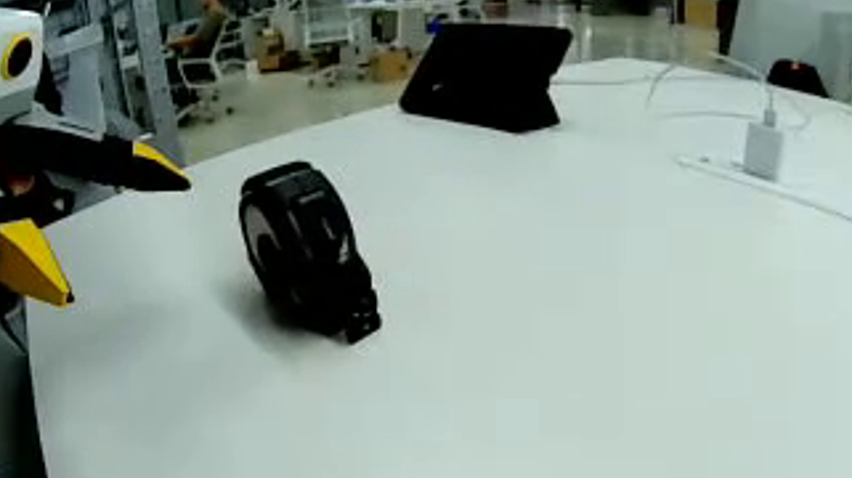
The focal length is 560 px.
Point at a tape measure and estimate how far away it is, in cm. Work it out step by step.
Pixel: (306, 245)
Edges: (273, 167), (333, 332)
Size in the image = √((333 − 273)² + (332 − 167)²) = 176 px
True size ≈ 9.9 cm
Distance = focal length × true size ÷ size in the image = 560 × 9.9 ÷ 176 = 31.5 cm
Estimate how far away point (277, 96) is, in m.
4.029
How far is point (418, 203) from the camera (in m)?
0.467
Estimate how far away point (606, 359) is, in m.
0.280
